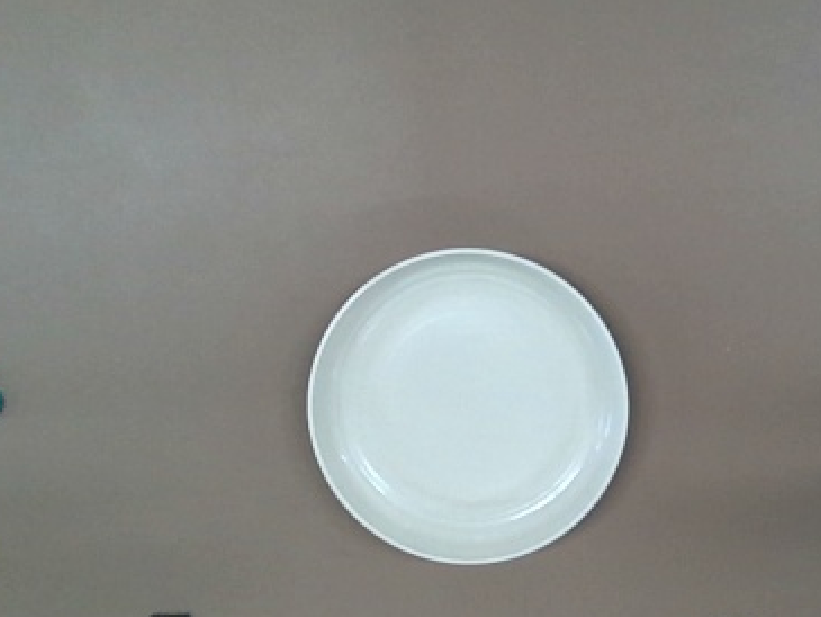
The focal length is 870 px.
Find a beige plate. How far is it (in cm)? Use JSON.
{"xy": [468, 406], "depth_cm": 55.7}
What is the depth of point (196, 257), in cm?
55.7
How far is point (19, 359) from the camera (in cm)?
56.9
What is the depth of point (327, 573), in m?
0.579
